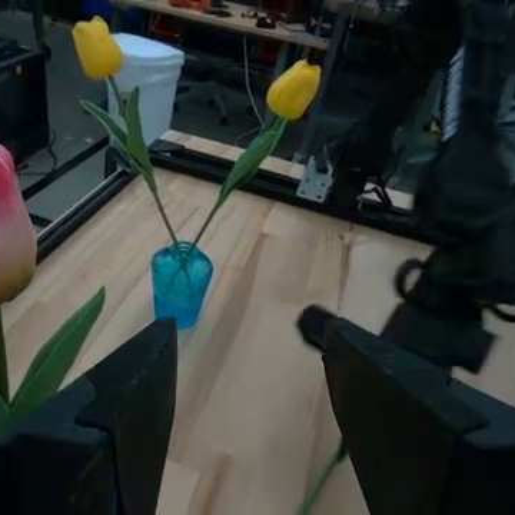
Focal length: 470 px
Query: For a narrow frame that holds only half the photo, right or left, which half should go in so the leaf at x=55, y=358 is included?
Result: left
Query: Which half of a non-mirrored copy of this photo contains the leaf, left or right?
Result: left
